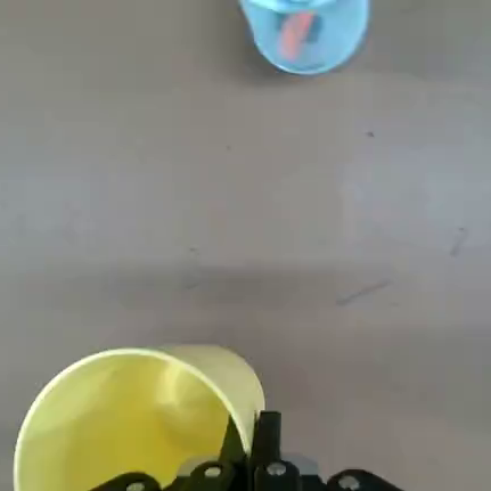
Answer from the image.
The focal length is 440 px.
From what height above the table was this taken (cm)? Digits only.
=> 32.2
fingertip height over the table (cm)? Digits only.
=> 17.6
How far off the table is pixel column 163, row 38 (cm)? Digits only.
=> 0.0
